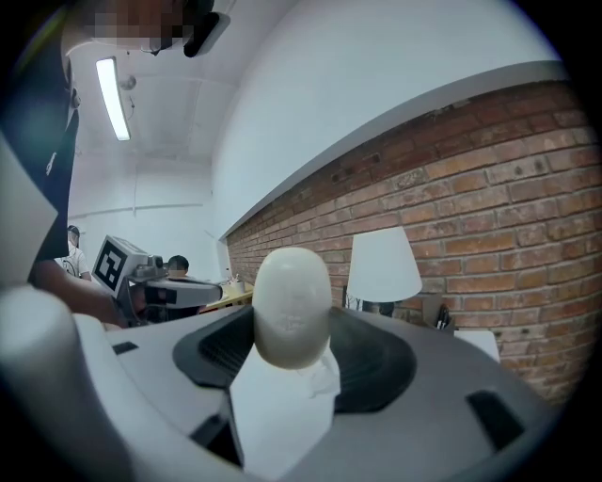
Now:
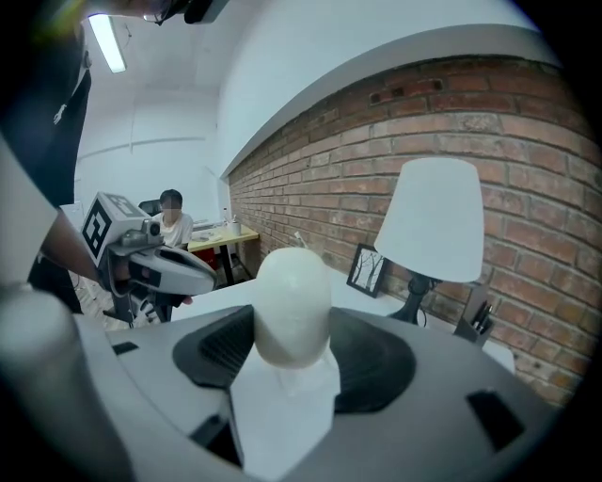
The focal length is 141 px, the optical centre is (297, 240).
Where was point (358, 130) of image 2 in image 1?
[327, 204]
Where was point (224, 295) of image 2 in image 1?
hidden
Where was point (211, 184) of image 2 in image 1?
[211, 245]
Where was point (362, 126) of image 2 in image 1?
[329, 201]
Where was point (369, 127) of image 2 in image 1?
[334, 201]
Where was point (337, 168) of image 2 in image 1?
[317, 233]
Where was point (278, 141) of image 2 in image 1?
[270, 212]
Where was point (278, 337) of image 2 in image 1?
moved
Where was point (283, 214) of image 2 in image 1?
hidden
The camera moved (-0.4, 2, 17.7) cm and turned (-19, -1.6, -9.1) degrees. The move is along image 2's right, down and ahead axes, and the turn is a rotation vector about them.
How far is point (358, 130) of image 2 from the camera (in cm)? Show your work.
Same point in image 1: (327, 204)
Lens distortion: too large to triangulate
Estimated depth: about 38.1 cm
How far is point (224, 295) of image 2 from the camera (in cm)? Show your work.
Same point in image 1: hidden, so can't triangulate
Estimated depth: about 41.5 cm
